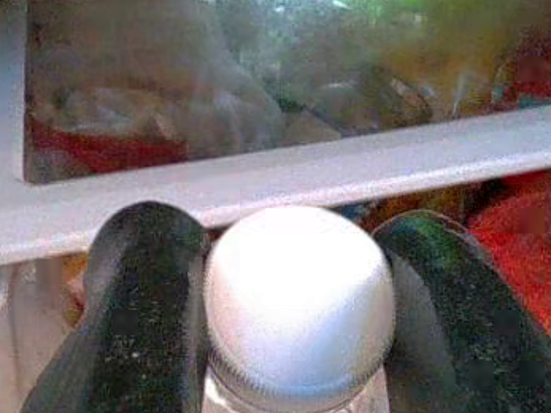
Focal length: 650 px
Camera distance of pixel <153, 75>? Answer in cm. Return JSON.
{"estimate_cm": 44.4}
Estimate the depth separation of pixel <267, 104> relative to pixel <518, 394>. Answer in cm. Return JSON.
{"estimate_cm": 37.1}
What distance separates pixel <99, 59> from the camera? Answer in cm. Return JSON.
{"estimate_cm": 43.2}
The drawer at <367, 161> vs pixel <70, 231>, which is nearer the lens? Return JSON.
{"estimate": "pixel <70, 231>"}
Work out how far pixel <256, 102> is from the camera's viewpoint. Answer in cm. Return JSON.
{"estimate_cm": 43.7}
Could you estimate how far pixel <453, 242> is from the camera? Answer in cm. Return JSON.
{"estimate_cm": 8.7}
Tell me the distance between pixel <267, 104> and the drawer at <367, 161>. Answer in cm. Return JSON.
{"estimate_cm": 17.2}
